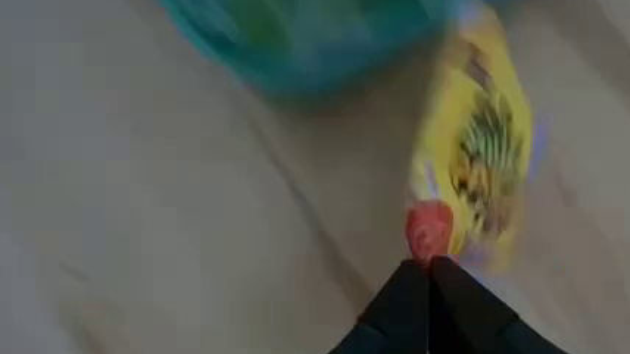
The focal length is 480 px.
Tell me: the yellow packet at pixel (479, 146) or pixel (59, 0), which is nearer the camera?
the yellow packet at pixel (479, 146)
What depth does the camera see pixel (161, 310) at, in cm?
about 16.5 cm
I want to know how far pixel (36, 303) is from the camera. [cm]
about 16.8 cm
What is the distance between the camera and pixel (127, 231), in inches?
about 6.7 in
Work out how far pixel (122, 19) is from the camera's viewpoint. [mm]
about 180 mm
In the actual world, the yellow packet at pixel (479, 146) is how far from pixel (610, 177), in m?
about 0.076 m
